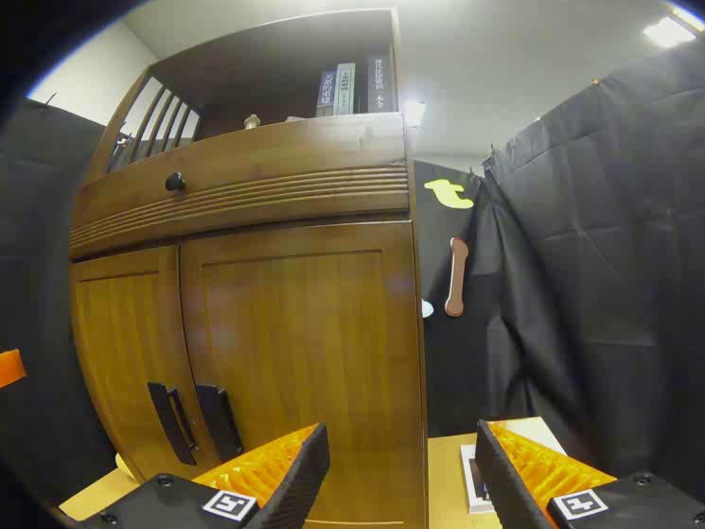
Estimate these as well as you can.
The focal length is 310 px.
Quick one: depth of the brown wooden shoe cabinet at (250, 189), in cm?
33.9 cm
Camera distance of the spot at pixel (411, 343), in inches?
11.8 in
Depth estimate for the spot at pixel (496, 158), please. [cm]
109.8 cm
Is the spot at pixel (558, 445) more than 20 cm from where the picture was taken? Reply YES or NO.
YES
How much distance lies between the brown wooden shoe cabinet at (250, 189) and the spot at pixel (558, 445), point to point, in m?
0.748 m
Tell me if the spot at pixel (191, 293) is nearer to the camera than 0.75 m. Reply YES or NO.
YES
